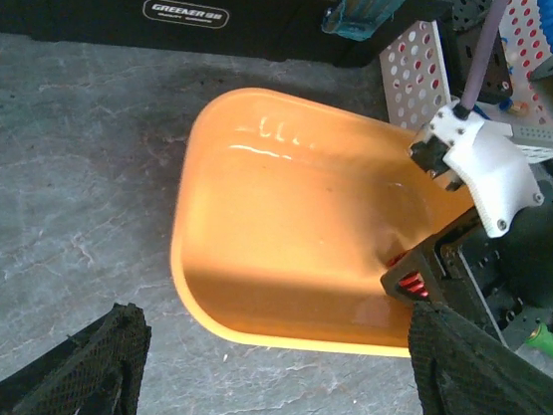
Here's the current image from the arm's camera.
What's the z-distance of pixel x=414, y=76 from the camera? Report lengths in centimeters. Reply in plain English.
Pixel x=414, y=76 has a depth from the camera of 33.6cm.
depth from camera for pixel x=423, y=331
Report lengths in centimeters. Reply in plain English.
From where the picture was taken, pixel x=423, y=331 is about 8.6cm away.
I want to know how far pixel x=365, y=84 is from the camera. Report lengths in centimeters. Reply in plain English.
From the viewpoint of this photo, pixel x=365, y=84 is 38.7cm away.
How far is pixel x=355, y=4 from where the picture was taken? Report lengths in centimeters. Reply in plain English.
Along the camera's viewing axis, pixel x=355, y=4 is 27.2cm out.
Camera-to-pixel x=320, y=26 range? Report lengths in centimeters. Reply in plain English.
The scene depth at pixel x=320, y=26 is 30.6cm.
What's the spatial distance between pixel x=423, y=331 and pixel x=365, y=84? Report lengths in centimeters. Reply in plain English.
Measured point to point, pixel x=423, y=331 and pixel x=365, y=84 are 34.1cm apart.
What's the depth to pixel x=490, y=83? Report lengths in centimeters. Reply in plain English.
As far as I can tell, pixel x=490, y=83 is 40.3cm from the camera.
